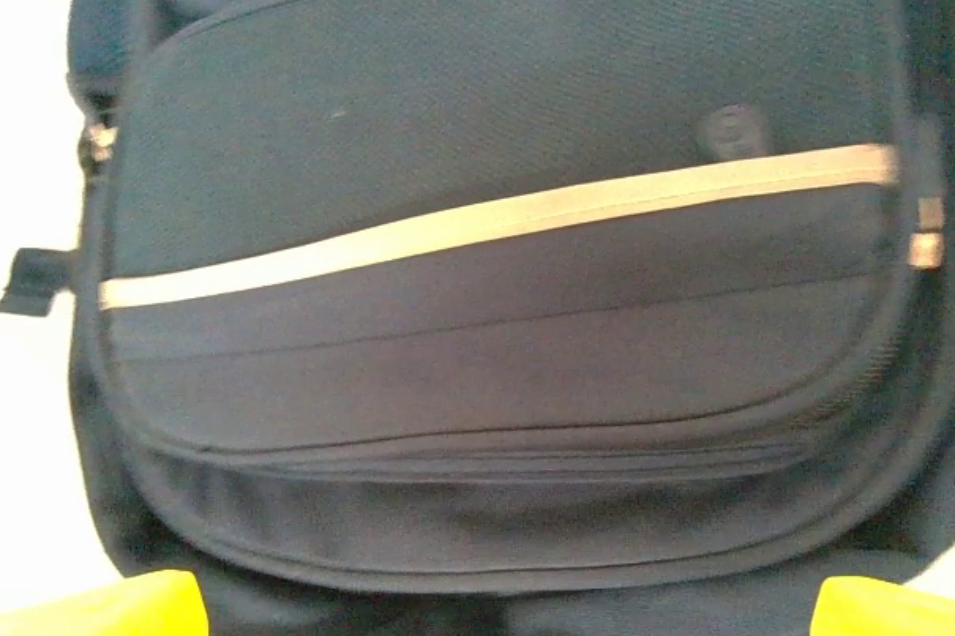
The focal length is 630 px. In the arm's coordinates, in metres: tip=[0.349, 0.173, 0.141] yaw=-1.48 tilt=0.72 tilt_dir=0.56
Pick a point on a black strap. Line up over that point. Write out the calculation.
Black strap: at (40, 273)
Going straight down, the gripper lands at: (611, 551)
Gap right in the image ≈ -0.322 m
Gap up in the image ≈ 0.126 m
Image right, in the arm's axes = (cos(yaw), sin(yaw)) = (cos(-1.48), sin(-1.48)) = (0.091, -0.996)
Image up, in the arm's axes = (-sin(yaw), cos(yaw)) = (0.996, 0.091)
Move = gap right × image right + gap up × image up = -0.322 × (0.091, -0.996) + 0.126 × (0.996, 0.091) = (0.096, 0.332) m
Goal = tip + move = (0.349, 0.173) + (0.096, 0.332) = (0.445, 0.505) m
Length of the move = √(0.096² + 0.332²) = 0.346 m
Lined up before moving (within 0.02 m)? 0.346 ≥ 0.02, so no
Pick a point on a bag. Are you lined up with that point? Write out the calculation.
Bag: at (531, 329)
Going straight down, the gripper lands at: (611, 551)
Gap right in the image ≈ -0.017 m
Gap up in the image ≈ 0.056 m
Image right, in the arm's axes = (cos(yaw), sin(yaw)) = (cos(-1.48), sin(-1.48)) = (0.091, -0.996)
Image up, in the arm's axes = (-sin(yaw), cos(yaw)) = (0.996, 0.091)
Move = gap right × image right + gap up × image up = -0.017 × (0.091, -0.996) + 0.056 × (0.996, 0.091) = (0.054, 0.022) m
Goal = tip + move = (0.349, 0.173) + (0.054, 0.022) = (0.403, 0.195) m
Length of the move = √(0.054² + 0.022²) = 0.058 m
Lined up (within 0.02 m)? 0.058 ≥ 0.02, so no
